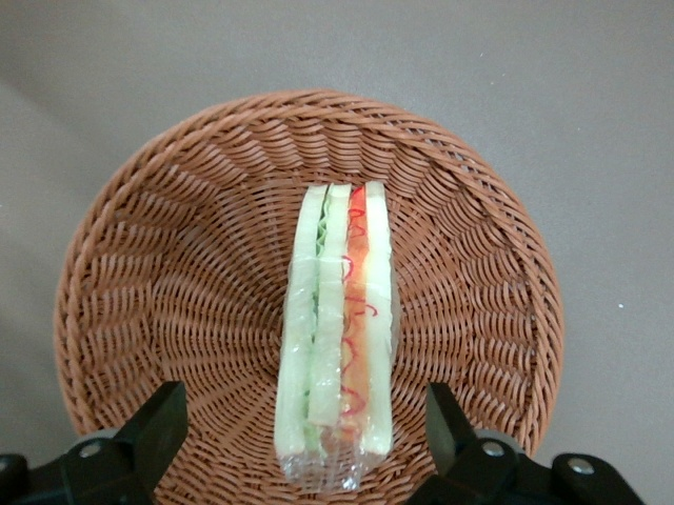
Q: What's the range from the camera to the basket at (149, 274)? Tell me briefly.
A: Looks like 10.6 inches.
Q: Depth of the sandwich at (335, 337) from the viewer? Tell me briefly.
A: 7.1 inches from the camera.
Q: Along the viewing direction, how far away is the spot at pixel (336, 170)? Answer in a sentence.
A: It's about 10.3 inches away.
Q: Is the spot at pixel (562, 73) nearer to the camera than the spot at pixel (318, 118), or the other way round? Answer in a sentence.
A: The spot at pixel (318, 118) is closer to the camera.
